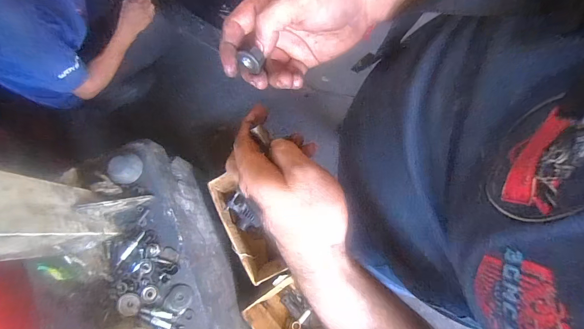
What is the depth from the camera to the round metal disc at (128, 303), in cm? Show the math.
Edge pixels: (116, 304), (141, 304)
True size parallel to the image plane ≈ 5.2 cm
Apparent size = 141 - 116 = 25 px
Focal length ≈ 320 px
Depth = focal length × true size / apparent size = 320 × 5.2 / 25 = 66.6 cm
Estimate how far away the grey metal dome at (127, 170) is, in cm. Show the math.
Edge pixels: (106, 168), (143, 168)
True size parallel to the image plane ≈ 8.3 cm
Apparent size = 143 - 106 = 37 px
Depth = focal length × true size / apparent size = 320 × 8.3 / 37 = 71.8 cm
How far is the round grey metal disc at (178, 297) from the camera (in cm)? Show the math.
Edge pixels: (165, 297), (192, 297)
True size parallel to the image plane ≈ 5.9 cm
Apparent size = 192 - 165 = 27 px
Depth = focal length × true size / apparent size = 320 × 5.9 / 27 = 69.9 cm
